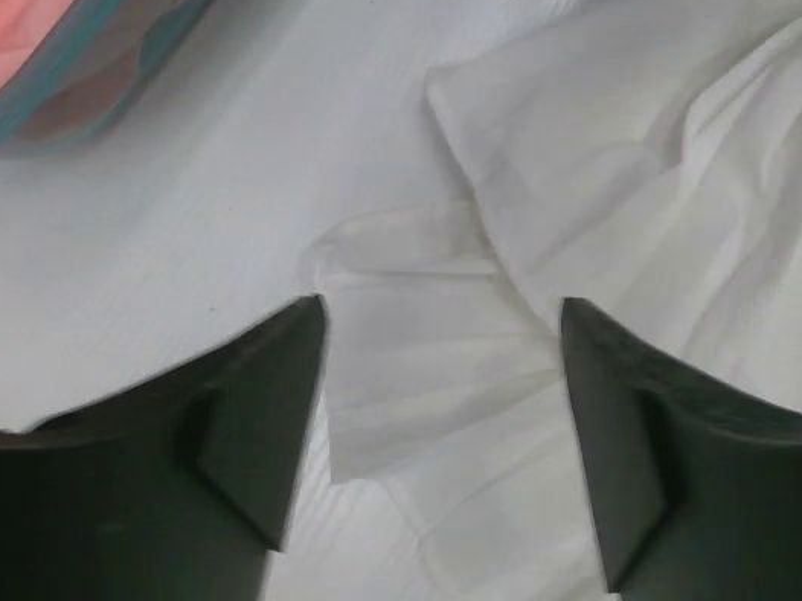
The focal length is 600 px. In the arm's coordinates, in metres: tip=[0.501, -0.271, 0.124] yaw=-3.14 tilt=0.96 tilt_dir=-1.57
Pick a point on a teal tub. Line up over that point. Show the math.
Teal tub: pixel (95, 67)
Spot straight below the gripper: (450, 299)
Offset right in the picture: about -0.118 m
Offset up in the picture: about 0.078 m
Picture right, in the arm's axes = (cos(yaw), sin(yaw)) = (cos(-3.14), sin(-3.14)) = (-1.000, -0.002)
Picture up, in the arm's axes = (-sin(yaw), cos(yaw)) = (0.002, -1.000)
Move = offset right * picture right + offset up * picture up = -0.118 * (-1.000, -0.002) + 0.078 * (0.002, -1.000) = (0.118, -0.078) m
Target = tip + move = (0.501, -0.271) + (0.118, -0.078) = (0.619, -0.349) m
Length of the move = sqrt(0.118^2 + (-0.078)^2) = 0.141 m
Lined up already (within 0.02 m)? 0.141 >= 0.02, so no
